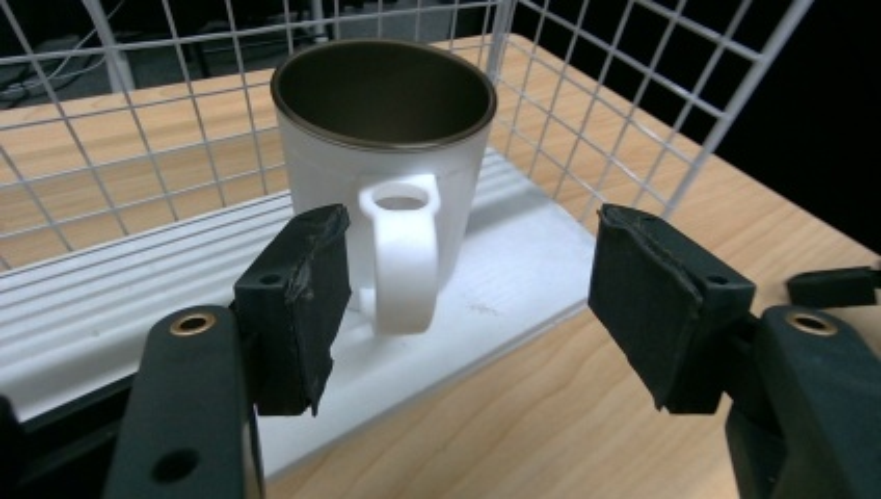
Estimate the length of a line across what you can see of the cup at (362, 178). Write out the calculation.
Physical size ≈ 7.7 cm
Edges: (286, 159), (471, 206)
Size in the image = √((471 - 286)² + (206 - 159)²) = 191 px
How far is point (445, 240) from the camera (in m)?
0.20
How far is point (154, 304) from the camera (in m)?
0.21
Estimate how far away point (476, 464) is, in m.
0.19
